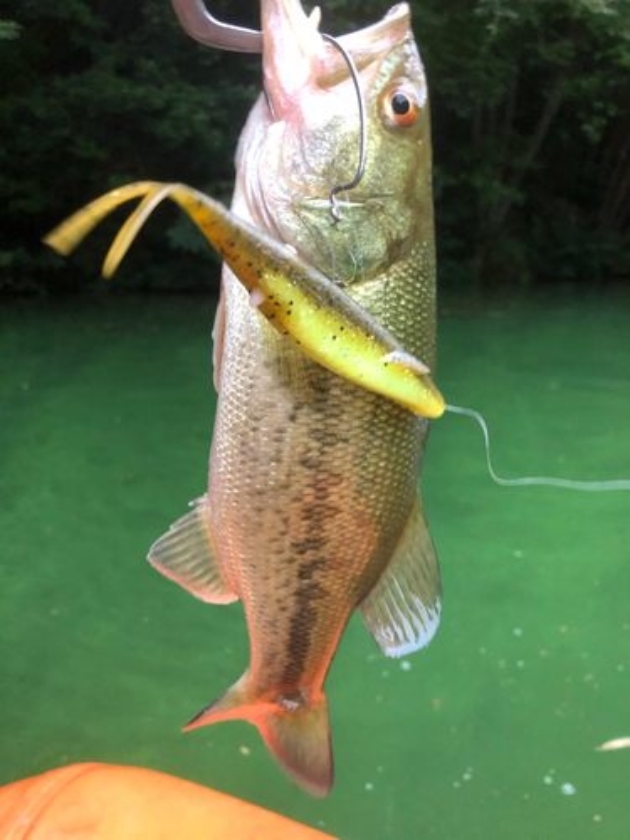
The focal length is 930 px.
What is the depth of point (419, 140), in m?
0.302
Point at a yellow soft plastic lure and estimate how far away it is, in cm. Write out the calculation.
Location: (276, 293)
Edges: (105, 195), (441, 397)
Span in pixels = sqrt((441 - 105)^2 + (397 - 195)^2) = 392 px
Physical span: about 10.1 cm
Distance = focal length * physical span / span in pixels = 930 * 10.1 / 392 = 24.0 cm
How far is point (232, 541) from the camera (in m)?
0.336
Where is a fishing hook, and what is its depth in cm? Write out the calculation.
Location: (363, 135)
Edges: (340, 44), (340, 220)
Span in pixels = 220 - 44 = 176 px
Physical span: about 5.6 cm
Distance = focal length * physical span / span in pixels = 930 * 5.6 / 176 = 29.6 cm
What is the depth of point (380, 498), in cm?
32.2
